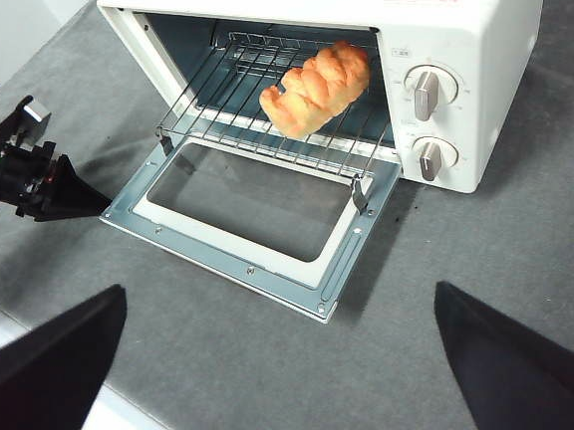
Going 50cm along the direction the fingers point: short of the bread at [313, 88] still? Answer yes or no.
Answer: No
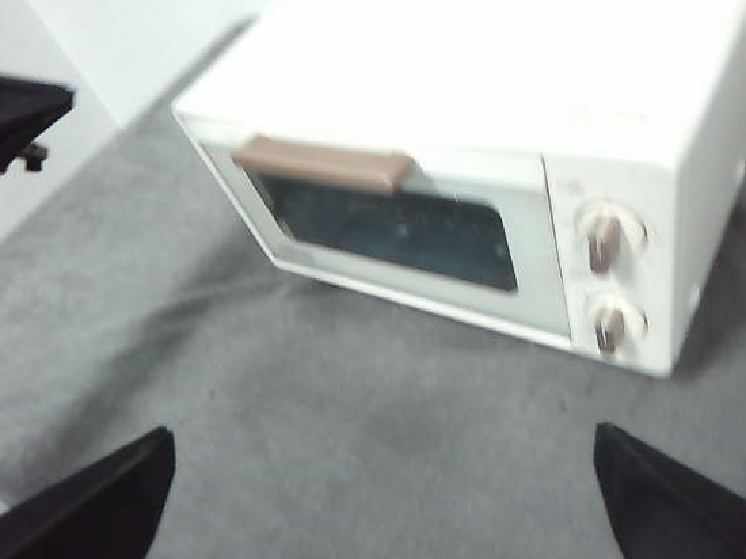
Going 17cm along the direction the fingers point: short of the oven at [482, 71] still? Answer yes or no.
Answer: Yes
